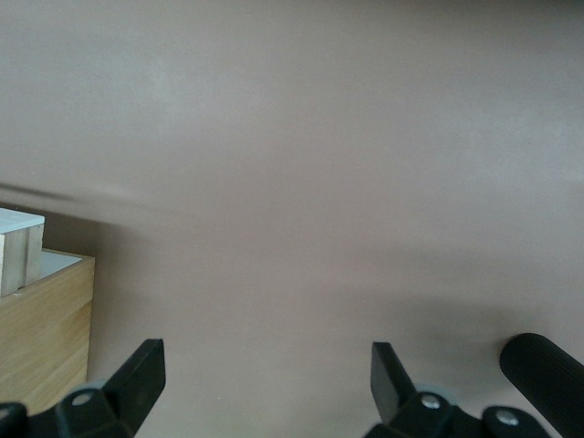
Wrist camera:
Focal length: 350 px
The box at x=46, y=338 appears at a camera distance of 19 in.
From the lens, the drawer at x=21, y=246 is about 17 in away.
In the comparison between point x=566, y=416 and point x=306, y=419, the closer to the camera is point x=566, y=416.
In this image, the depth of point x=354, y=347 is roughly 24 in.
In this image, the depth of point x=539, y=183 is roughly 22 in.
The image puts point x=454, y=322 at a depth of 24 in.
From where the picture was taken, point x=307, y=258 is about 23 in away.
